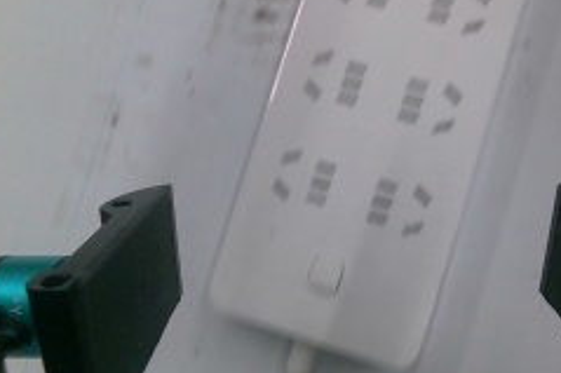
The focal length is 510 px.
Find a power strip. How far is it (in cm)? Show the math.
Position in the image: (343, 228)
Edge pixels: (276, 90), (477, 153)
Size in the image = sqrt((477 - 276)^2 + (153 - 90)^2) = 211 px
Real size: about 8.4 cm
Distance from the camera = focal length * real size / size in the image = 510 * 8.4 / 211 = 20.3 cm
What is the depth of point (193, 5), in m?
0.242
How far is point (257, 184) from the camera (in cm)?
20.3
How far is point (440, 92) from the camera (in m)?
0.201
